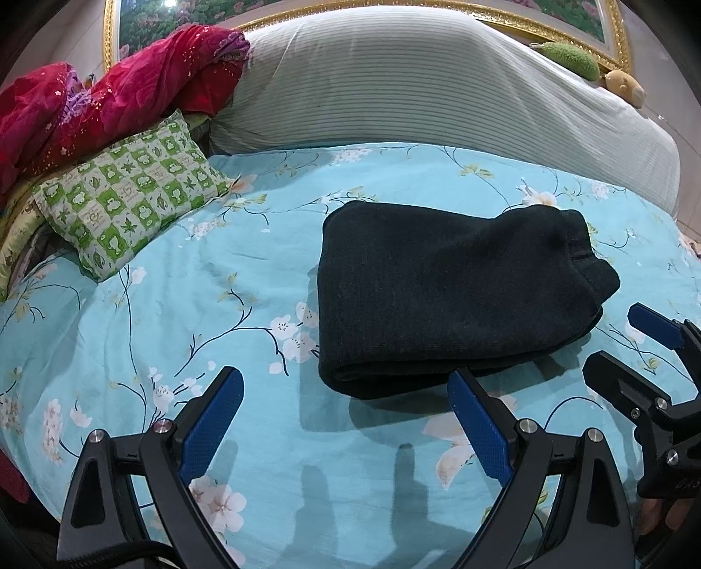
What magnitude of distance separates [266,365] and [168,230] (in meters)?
0.299

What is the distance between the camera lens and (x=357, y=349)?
0.119 meters

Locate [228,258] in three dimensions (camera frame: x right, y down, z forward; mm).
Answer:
(-132, -40, 283)

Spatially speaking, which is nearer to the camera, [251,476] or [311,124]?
[251,476]

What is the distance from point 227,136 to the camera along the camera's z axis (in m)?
0.549

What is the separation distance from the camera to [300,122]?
49.5cm

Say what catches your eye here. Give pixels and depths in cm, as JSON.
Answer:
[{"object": "pants", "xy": [451, 298], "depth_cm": 14.1}]

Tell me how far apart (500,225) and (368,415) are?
6.18 inches

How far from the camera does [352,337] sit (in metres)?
0.123

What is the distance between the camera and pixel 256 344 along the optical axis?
198mm

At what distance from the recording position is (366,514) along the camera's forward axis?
0.342ft

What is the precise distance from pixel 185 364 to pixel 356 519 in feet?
0.539

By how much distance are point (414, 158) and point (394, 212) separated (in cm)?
31.5

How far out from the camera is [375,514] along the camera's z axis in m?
0.104

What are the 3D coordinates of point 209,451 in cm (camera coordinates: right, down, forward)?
(-4.7, 5.5, 7.3)

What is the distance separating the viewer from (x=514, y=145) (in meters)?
0.415

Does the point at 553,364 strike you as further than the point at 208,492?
Yes

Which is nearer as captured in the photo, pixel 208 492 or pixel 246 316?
pixel 208 492
